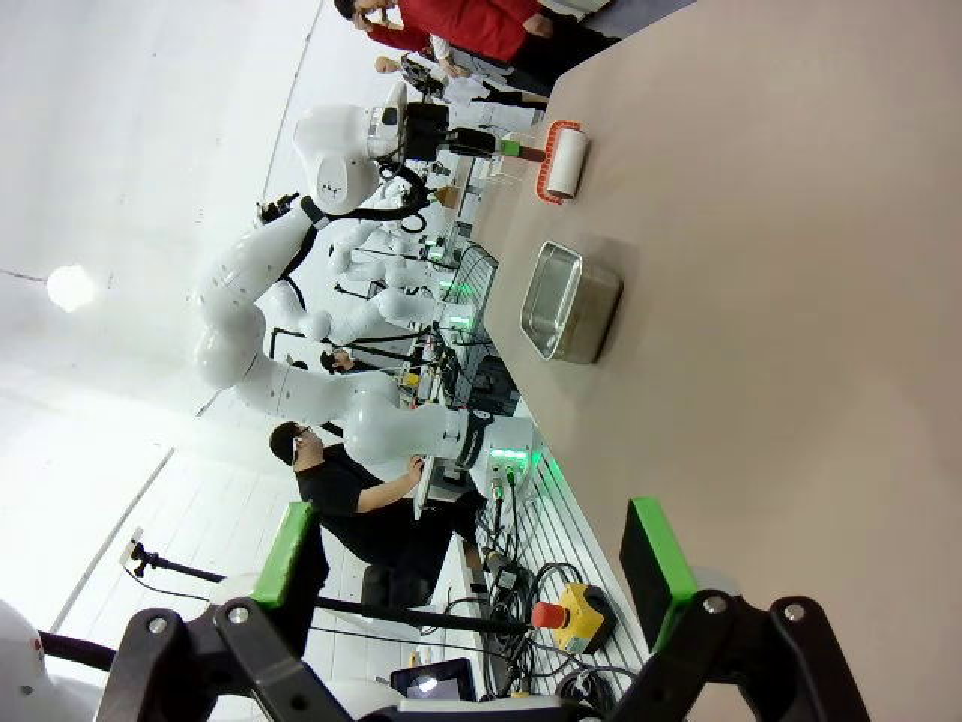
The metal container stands 6 centimetres high.
